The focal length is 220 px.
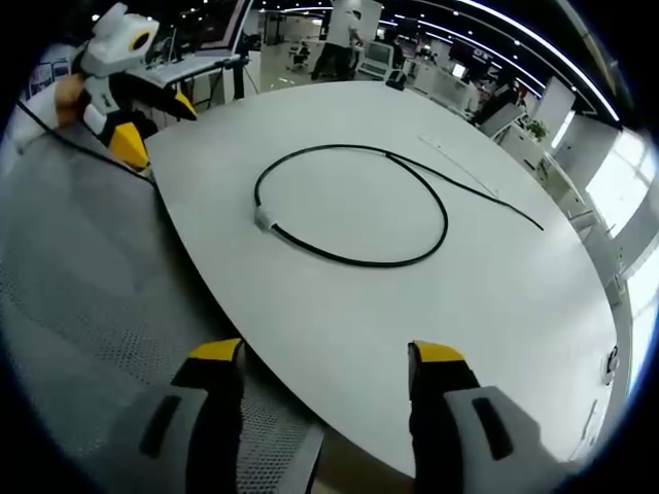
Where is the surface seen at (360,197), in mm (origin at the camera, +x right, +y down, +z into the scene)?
(47, -75, 317)

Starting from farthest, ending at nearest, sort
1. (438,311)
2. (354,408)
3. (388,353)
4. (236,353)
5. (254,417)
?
(438,311) > (388,353) > (354,408) > (254,417) > (236,353)

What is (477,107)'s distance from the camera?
164.6cm

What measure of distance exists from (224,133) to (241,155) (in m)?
0.112

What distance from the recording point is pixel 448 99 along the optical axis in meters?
1.575

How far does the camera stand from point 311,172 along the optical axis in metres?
0.332

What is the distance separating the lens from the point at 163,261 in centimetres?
20.9

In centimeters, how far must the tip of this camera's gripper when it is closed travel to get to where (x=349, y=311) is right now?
9.7

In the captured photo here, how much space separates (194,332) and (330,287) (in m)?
0.156

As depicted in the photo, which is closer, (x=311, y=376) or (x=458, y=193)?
(x=311, y=376)

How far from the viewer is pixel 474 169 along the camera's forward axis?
46.3 centimetres

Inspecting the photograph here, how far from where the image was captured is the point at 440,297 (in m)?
0.244

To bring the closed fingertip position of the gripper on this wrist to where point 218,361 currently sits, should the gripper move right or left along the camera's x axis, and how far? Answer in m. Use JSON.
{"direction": "left", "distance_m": 0.047}

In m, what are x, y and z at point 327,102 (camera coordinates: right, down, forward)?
(-0.004, -0.418, 0.526)

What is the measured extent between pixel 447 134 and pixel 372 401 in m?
0.744

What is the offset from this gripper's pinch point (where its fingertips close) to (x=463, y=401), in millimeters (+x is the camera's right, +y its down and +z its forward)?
(36, -15, -83)

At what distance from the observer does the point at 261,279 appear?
0.225 meters

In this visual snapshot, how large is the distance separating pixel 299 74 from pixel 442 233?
4.173m

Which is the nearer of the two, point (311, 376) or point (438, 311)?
point (311, 376)

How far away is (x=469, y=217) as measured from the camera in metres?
0.342

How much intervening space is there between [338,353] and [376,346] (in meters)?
0.041

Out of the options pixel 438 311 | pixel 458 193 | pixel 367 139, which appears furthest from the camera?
pixel 367 139

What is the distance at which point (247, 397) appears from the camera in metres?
0.155

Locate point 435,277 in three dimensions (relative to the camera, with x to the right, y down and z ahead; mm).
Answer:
(139, 40, 259)

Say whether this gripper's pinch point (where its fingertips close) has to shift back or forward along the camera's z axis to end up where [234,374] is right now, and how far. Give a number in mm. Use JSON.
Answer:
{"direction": "back", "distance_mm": 60}

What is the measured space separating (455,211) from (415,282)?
0.617ft
